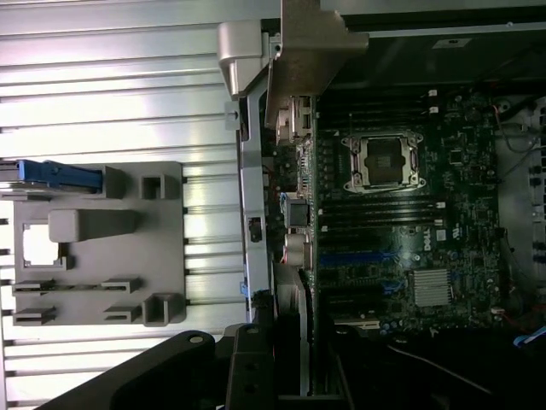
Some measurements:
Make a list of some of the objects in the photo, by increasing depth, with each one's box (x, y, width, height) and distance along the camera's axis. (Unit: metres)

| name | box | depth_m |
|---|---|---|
| silver CPU chip | [341, 131, 85, 63] | 0.414 |
| green computer motherboard | [298, 97, 205, 237] | 0.416 |

